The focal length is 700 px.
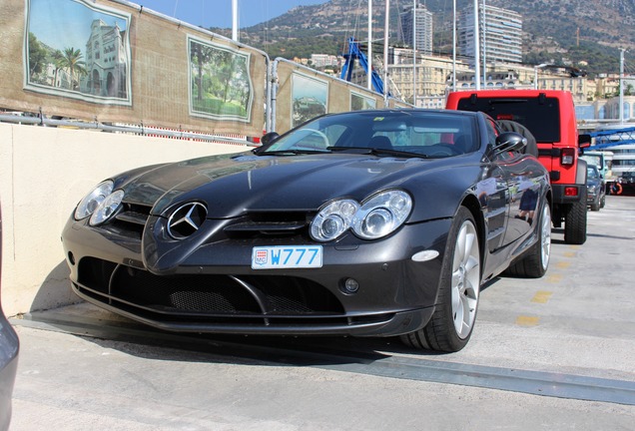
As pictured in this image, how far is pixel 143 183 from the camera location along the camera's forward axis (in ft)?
12.6

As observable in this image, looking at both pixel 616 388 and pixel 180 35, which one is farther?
pixel 180 35

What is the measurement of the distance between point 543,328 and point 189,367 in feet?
7.15

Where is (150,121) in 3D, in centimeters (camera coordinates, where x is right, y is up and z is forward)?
(-138, 78, 579)

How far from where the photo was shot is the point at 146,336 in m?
3.82

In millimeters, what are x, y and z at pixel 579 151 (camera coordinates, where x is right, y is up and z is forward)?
(3624, 891, 9688)

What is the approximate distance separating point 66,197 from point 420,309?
258 cm

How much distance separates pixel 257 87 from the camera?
7574 millimetres

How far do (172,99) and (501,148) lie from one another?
2891 millimetres

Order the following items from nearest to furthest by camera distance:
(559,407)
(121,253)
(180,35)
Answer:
1. (559,407)
2. (121,253)
3. (180,35)

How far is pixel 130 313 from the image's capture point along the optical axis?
339 centimetres

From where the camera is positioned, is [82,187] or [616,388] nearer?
[616,388]

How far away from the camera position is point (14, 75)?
14.5 feet

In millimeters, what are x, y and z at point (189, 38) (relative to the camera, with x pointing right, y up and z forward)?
(-1130, 1561, 6172)

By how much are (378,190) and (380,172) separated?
33 cm

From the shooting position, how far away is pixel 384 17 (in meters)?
33.1

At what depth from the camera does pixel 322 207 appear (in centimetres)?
315

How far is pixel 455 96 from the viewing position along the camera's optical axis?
9406mm

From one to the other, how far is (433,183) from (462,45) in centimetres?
4914

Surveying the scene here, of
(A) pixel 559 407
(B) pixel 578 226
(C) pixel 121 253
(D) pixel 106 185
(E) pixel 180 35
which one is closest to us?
(A) pixel 559 407

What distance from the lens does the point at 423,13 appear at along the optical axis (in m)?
52.8

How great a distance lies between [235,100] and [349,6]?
32.6 meters

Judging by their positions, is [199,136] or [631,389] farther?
[199,136]
